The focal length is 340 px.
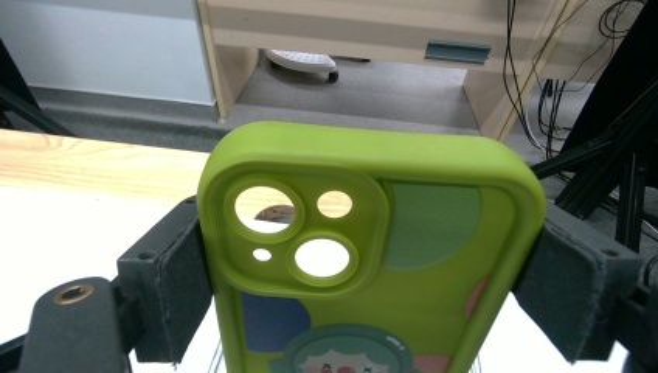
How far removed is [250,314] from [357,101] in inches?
64.86

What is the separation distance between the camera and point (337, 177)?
0.070 m

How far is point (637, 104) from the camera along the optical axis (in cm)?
90.4

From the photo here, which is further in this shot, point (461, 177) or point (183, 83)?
point (183, 83)

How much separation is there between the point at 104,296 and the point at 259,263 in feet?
0.104

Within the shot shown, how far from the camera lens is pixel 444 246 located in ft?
0.255

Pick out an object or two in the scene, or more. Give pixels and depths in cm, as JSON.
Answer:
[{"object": "lime-green phone case", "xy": [373, 257], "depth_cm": 7.8}]

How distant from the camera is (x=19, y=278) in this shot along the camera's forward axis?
22.1cm

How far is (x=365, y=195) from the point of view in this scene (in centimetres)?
7.1

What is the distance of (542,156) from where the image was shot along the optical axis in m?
1.414

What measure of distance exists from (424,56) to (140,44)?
3.473ft

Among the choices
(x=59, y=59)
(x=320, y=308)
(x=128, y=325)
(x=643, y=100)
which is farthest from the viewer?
(x=59, y=59)

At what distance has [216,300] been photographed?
86 mm

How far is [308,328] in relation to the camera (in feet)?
0.298

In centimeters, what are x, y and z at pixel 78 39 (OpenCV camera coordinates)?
(-95.4, -55.9, 127.7)

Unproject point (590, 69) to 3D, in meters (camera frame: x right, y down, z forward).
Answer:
(0.910, -0.405, 1.159)

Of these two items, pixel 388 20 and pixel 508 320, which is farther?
pixel 388 20

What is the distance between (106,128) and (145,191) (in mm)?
1359
